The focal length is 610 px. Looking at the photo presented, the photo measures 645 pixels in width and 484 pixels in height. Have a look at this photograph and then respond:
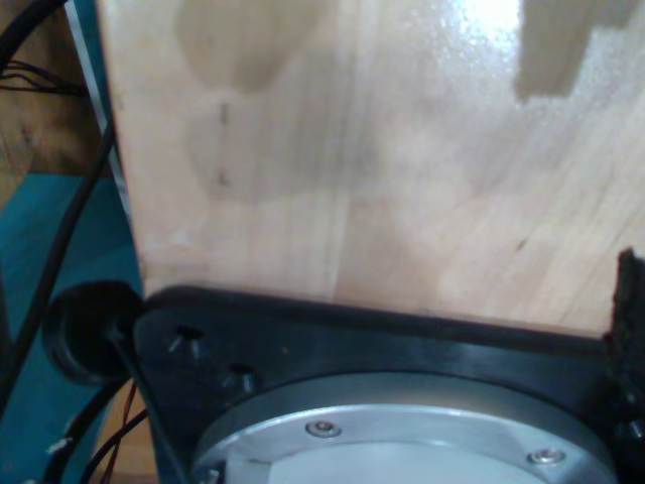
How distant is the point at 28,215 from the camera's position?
3.578 ft

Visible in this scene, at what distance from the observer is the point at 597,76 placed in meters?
0.091

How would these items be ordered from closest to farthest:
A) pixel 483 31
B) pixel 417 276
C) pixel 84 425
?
pixel 483 31, pixel 417 276, pixel 84 425

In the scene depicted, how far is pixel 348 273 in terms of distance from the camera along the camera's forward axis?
0.405 feet

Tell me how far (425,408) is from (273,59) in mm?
83

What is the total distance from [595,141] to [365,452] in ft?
0.279

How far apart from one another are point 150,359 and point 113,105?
6.2 cm

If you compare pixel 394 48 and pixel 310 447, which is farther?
pixel 310 447

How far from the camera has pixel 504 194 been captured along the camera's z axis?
10.7 cm

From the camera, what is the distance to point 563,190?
10.5cm

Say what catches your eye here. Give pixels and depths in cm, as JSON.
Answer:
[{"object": "black base plate", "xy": [403, 334], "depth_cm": 12.7}]

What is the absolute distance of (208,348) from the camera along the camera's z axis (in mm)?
136

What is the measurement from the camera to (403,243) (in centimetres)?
11.6

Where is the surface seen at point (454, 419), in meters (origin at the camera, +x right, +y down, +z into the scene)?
(0.030, 0.039, 0.139)

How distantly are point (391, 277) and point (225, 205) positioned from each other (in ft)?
0.119

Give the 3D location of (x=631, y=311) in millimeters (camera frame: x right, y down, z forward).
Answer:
(62, 13, 123)

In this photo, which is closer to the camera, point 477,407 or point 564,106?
point 564,106

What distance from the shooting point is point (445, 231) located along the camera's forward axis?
11.4 cm
